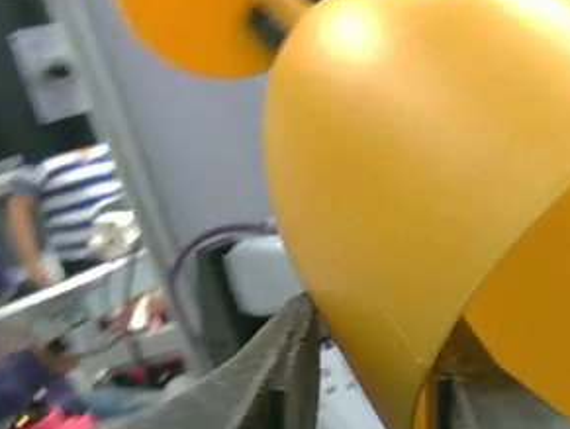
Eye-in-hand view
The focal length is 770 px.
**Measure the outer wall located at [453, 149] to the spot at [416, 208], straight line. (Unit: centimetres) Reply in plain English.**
The distance separating the outer wall located at [453, 149] and the spot at [416, 208] is roughly 1.0 centimetres.

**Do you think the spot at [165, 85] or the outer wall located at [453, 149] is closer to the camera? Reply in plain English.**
The nearer to the camera, of the spot at [165, 85] and the outer wall located at [453, 149], is the outer wall located at [453, 149].

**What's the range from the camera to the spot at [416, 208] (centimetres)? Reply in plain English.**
Relative to the camera, the spot at [416, 208] sits at a depth of 11.4 centimetres.

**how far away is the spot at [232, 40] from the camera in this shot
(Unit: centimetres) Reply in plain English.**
The z-distance from the camera to the spot at [232, 40] is 24.7 centimetres.

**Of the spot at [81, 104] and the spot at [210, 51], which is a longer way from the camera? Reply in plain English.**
Between the spot at [81, 104] and the spot at [210, 51], the object deeper in the scene is the spot at [81, 104].

